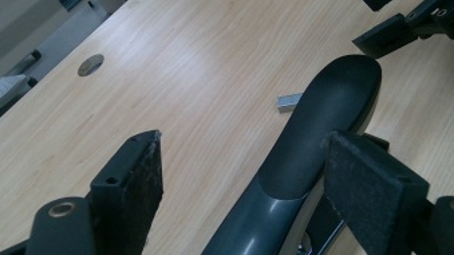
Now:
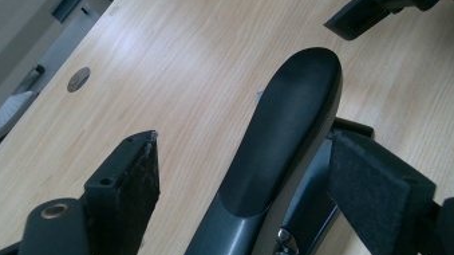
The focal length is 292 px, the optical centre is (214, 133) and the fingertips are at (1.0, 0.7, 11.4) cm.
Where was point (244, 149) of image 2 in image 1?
[286, 138]
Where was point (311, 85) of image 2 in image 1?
[355, 86]
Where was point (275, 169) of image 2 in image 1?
[316, 159]
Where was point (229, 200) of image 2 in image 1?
[269, 184]
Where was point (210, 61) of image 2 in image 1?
[231, 63]
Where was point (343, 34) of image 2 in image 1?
[369, 52]
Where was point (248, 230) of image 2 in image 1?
[286, 213]
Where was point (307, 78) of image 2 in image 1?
[351, 80]
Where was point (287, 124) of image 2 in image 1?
[329, 119]
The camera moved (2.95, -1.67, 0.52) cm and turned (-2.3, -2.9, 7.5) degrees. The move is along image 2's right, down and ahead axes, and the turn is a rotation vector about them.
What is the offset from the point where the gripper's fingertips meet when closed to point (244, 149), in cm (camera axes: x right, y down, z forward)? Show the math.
In image 1: (286, 138)
Lens distortion: small
With the camera's turn undone = (286, 138) rotated by (2.3, 2.9, -7.5) degrees = (301, 116)
Parallax in x = 301 - 244 = 57 px
Pixels from centre = 301 - 214 = 87 px
Depth = (focal length · move right - pixels from centre · move ahead) / parallax = (292 · 2.95 - 87 · 0.52) / 57 = (861.4 - 45.24) / 57 = 816.16 / 57 = 14.3 cm
Right of the camera = (x - centre x) · depth / focal length = (244 - 214) · 14.3 / 292 = 1.5 cm
Down from the camera = (y - centre y) · depth / focal length = (149 - 133) · 14.3 / 292 = 0.8 cm
From the fingertips = (right, down, depth) - fingertips = (1.5, 0.8, 14.3) - (1.0, 0.7, 11.4) = (0.5, 0.1, 2.9) cm
If I closed now, would that point be between the fingertips? no
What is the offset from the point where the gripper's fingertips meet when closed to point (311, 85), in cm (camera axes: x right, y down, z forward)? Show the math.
In image 1: (355, 86)
Lens distortion: small
With the camera's turn undone = (355, 86) rotated by (2.3, 2.9, -7.5) degrees = (367, 53)
Parallax in x = 367 - 311 = 56 px
Pixels from centre = 367 - 214 = 153 px
Depth = (focal length · move right - pixels from centre · move ahead) / parallax = (292 · 2.95 - 153 · 0.52) / 56 = (861.4 - 79.56) / 56 = 781.84 / 56 = 14.0 cm
Right of the camera = (x - centre x) · depth / focal length = (311 - 214) · 14.0 / 292 = 4.7 cm
Down from the camera = (y - centre y) · depth / focal length = (85 - 133) · 14.0 / 292 = -2.3 cm
From the fingertips = (right, down, depth) - fingertips = (4.7, -2.3, 14.0) - (1.0, 0.7, 11.4) = (3.7, -3.0, 2.6) cm
If I closed now, would that point be between the fingertips? no
